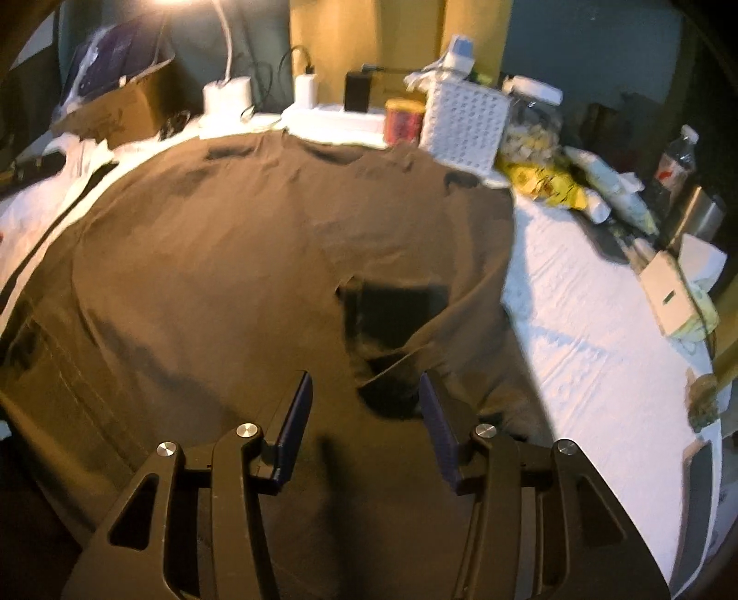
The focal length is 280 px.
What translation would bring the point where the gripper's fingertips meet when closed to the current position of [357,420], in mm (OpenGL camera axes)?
(-5, -22, -2)

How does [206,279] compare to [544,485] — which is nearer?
[544,485]

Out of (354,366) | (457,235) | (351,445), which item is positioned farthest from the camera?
(457,235)

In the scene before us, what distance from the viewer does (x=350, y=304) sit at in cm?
15.7

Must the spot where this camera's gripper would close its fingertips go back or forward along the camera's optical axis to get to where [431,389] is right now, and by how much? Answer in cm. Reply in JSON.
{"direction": "back", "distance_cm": 3.1}

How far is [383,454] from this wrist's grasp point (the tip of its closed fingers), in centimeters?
3.8

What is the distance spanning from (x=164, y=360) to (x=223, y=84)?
493 millimetres

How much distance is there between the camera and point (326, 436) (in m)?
0.12

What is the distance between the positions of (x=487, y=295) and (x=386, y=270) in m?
0.07

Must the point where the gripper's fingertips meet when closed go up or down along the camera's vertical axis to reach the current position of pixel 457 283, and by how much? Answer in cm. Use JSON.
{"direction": "up", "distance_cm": 4.8}

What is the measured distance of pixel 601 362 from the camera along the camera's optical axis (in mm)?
158

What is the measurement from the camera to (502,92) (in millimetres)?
225

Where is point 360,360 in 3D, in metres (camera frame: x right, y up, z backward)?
(-0.003, -0.032, -0.151)

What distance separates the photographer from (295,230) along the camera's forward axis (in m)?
0.21

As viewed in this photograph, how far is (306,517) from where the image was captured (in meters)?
0.10

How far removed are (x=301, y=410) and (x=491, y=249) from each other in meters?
0.18

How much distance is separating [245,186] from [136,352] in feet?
0.61

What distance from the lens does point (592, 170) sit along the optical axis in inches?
9.05

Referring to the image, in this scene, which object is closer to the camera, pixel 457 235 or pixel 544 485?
pixel 544 485

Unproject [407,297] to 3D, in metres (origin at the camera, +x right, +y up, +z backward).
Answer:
(0.025, 0.002, -0.168)

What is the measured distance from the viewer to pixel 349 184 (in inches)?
10.20

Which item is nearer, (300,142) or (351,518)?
(351,518)

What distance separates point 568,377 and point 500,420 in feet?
0.25

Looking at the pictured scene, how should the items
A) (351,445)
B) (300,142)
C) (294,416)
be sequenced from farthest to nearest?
1. (300,142)
2. (351,445)
3. (294,416)

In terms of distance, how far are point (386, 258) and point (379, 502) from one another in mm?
154

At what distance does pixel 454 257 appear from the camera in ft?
0.67

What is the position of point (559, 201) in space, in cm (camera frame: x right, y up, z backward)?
(23.6, 12.2, -27.4)
